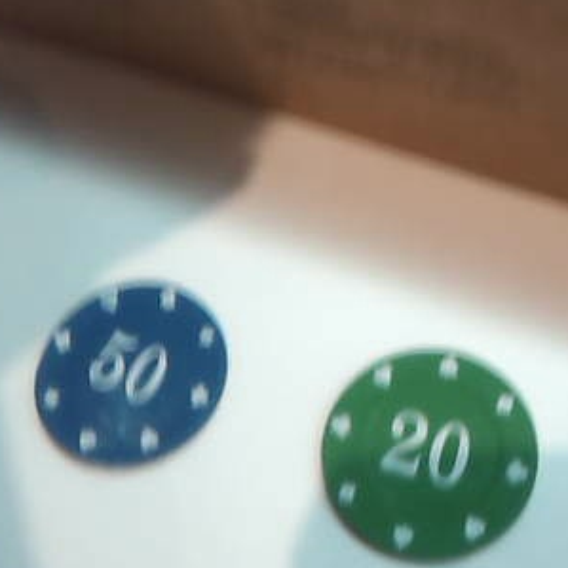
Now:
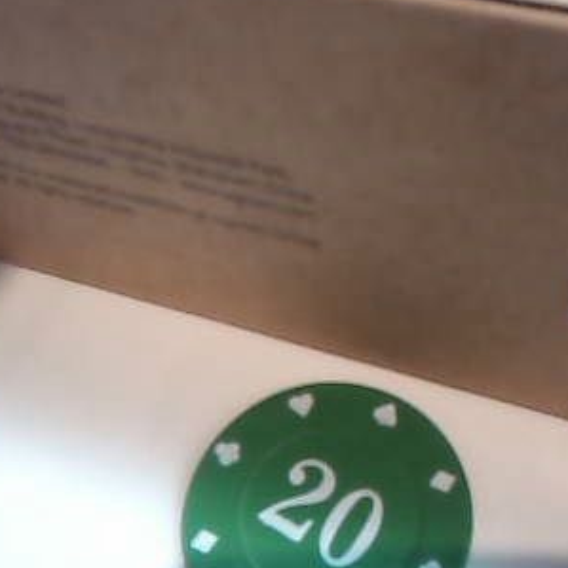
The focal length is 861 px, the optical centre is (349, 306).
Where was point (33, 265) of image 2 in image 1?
[294, 110]
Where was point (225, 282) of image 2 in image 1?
[439, 131]
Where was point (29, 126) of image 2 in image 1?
[316, 17]
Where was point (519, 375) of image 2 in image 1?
out of view
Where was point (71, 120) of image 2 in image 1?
[349, 15]
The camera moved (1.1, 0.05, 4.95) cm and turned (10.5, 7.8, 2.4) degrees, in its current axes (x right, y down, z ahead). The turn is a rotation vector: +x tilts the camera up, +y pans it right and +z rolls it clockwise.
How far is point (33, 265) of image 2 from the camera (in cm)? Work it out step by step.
Match in image 1: (294, 110)
Lens distortion: small
Without the rotation = (294, 110) rotated by (-10.5, -7.8, -2.4) degrees = (172, 274)
Disparity in x = 172 - 33 = 139 px
Pixels from centre = 172 - 349 = -177 px
Depth = (focal length * move right - pixels from centre * move ahead) / disparity = (861 * 1.1 - (-177) * 4.95) / 139 = (947.1 - (-876.15)) / 139 = 1823.25 / 139 = 13.1 cm
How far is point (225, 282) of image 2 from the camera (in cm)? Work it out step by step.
Match in image 1: (439, 131)
Lens distortion: small
Without the rotation = (439, 131) rotated by (-10.5, -7.8, -2.4) degrees = (317, 291)
Disparity in x = 317 - 225 = 92 px
Pixels from centre = 317 - 349 = -32 px
Depth = (focal length * move right - pixels from centre * move ahead) / disparity = (861 * 1.1 - (-32) * 4.95) / 92 = (947.1 - (-158.4)) / 92 = 1105.5 / 92 = 12.0 cm
